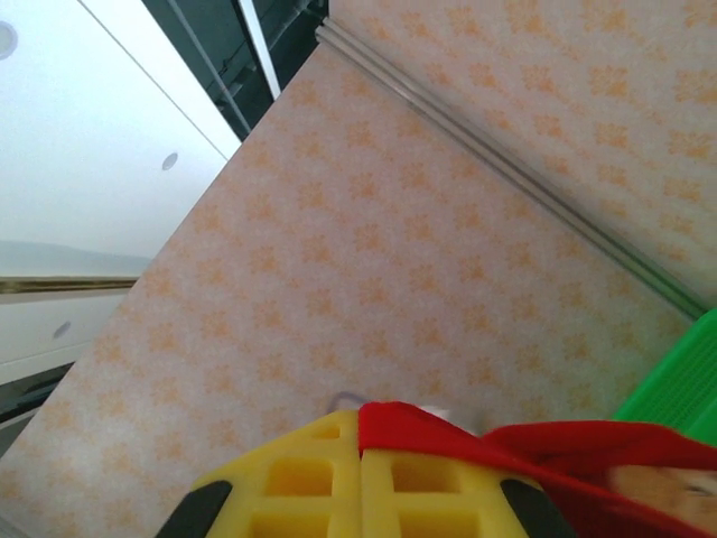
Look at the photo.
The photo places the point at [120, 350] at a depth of 76 centimetres.
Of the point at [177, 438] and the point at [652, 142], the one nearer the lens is the point at [652, 142].
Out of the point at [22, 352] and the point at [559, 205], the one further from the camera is the point at [22, 352].
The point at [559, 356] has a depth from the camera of 80 centimetres.
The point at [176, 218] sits 345 centimetres from the camera.
